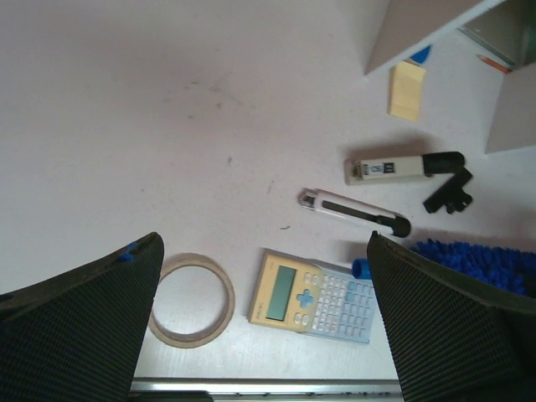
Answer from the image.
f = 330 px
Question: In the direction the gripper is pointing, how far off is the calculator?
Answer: approx. 2.9 inches

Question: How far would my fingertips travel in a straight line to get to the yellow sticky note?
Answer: approx. 16.1 inches

